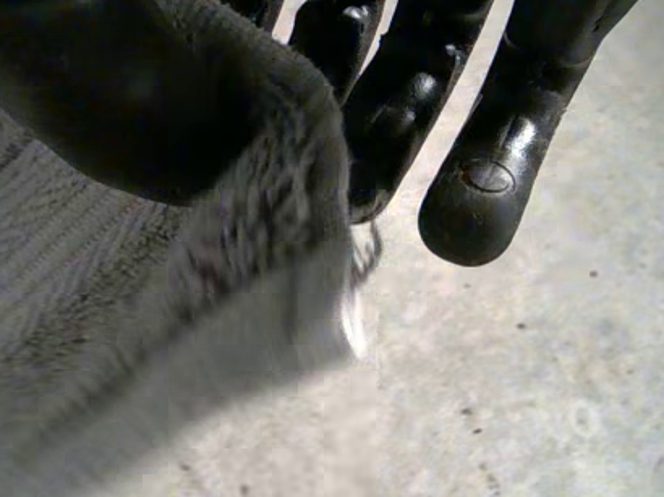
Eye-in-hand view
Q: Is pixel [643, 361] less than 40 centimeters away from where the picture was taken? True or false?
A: false
